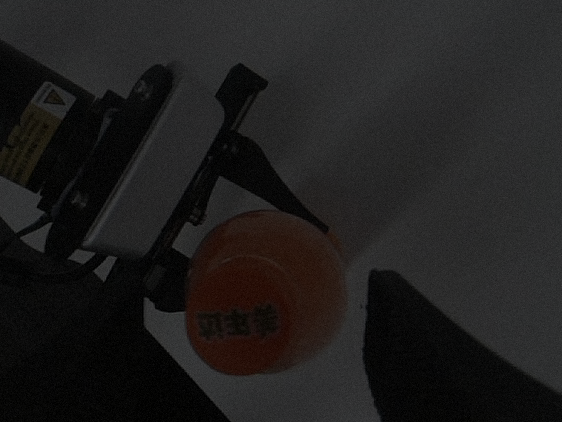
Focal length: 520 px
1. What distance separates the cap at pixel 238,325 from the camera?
Around 13.5 cm.
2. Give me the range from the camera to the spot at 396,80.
Around 37.2 cm.
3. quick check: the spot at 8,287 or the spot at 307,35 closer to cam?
The spot at 307,35.
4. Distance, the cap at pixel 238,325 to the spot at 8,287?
Around 123.7 cm.
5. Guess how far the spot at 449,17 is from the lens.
Around 36.8 cm.
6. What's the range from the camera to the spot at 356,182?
Around 37.3 cm.
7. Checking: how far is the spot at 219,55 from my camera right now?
Around 39.0 cm.
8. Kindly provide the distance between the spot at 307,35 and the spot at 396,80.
Around 7.2 cm.
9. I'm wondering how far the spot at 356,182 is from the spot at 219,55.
Around 14.0 cm.
